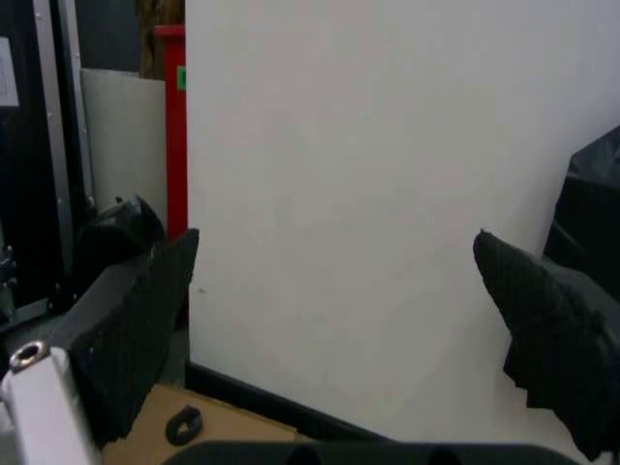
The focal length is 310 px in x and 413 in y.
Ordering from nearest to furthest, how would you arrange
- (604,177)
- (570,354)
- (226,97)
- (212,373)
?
(570,354) → (604,177) → (226,97) → (212,373)

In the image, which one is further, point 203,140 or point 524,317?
point 203,140

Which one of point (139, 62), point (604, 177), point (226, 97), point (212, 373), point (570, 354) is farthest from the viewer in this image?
point (139, 62)

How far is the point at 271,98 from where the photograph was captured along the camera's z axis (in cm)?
52.8

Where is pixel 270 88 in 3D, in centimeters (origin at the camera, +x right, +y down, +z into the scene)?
(-6.2, -18.7, 52.6)

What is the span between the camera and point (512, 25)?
41.5cm

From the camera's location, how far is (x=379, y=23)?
0.459 meters

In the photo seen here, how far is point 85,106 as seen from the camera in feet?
2.851

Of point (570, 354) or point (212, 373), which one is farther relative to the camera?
point (212, 373)

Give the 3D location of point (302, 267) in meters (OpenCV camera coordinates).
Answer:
(-0.009, 0.041, 0.578)

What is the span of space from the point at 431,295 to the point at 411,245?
7.3 centimetres

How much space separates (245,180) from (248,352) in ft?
0.880

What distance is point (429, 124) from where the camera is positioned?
0.469 meters

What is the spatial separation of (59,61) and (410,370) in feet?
3.942

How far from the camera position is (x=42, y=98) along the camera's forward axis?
2.448 feet

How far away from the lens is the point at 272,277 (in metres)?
0.600

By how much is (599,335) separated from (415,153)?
0.437 meters

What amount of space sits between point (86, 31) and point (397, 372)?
1198 mm

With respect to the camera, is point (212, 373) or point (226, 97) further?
point (212, 373)

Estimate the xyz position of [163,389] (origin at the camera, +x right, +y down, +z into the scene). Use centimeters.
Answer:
(-28.6, 22.6, 62.2)

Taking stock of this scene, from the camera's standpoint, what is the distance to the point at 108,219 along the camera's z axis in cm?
66.5

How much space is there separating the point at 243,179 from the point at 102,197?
560 millimetres

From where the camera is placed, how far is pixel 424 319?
0.533 m
